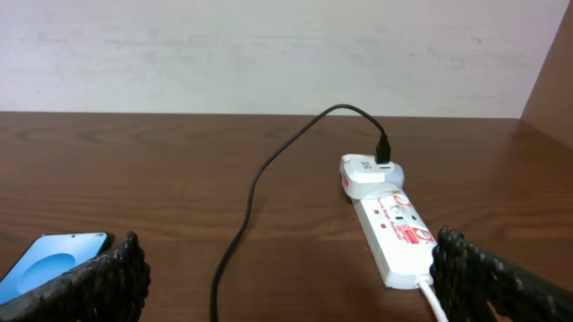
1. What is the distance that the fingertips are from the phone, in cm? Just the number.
30.7
